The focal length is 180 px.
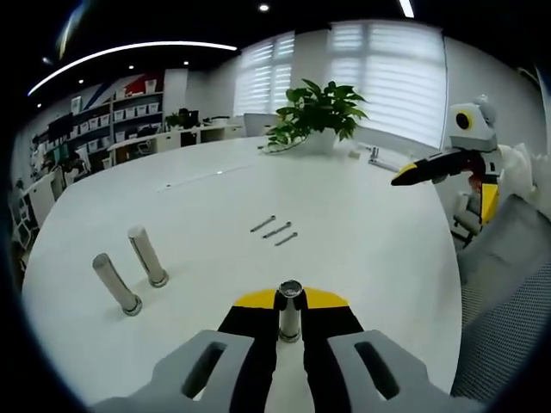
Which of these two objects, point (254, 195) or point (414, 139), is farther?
point (414, 139)

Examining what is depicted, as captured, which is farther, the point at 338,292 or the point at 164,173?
the point at 164,173

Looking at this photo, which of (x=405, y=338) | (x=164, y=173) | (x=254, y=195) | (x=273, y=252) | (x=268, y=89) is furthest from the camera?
(x=268, y=89)

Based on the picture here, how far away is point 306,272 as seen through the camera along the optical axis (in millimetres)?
192

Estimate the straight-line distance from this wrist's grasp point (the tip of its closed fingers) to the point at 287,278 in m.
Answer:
0.07

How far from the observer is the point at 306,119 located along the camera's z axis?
715 millimetres

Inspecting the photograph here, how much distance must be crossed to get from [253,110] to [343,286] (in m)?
3.81

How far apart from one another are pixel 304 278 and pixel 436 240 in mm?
269

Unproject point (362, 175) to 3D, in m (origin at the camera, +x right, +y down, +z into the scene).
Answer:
(0.245, -0.112, 0.556)

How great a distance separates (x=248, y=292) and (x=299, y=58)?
3364 millimetres

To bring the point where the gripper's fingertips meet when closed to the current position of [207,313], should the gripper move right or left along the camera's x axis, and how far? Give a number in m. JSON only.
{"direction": "left", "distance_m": 0.075}

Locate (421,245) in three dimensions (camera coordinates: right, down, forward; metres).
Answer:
(0.223, 0.059, 0.239)

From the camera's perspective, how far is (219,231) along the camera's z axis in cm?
24.5

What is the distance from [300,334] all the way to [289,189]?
0.31 metres

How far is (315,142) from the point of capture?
0.76 metres

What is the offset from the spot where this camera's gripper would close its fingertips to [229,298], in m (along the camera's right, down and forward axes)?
(-0.058, 0.025, 0.037)

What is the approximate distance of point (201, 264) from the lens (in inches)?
7.31

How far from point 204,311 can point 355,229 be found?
0.24 metres

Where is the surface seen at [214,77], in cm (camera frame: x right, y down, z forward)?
(-200.8, -369.6, 376.2)

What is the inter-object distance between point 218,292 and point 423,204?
51.3 cm

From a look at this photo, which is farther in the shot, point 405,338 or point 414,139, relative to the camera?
point 414,139

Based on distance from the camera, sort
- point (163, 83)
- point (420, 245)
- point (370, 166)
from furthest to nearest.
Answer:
1. point (163, 83)
2. point (370, 166)
3. point (420, 245)

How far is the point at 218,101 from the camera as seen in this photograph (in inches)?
153.92

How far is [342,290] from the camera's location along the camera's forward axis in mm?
171

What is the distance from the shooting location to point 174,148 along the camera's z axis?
224.7 cm

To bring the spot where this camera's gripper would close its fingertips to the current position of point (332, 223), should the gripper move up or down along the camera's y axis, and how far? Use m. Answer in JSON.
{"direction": "up", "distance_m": 0.037}

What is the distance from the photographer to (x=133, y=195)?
0.32 metres
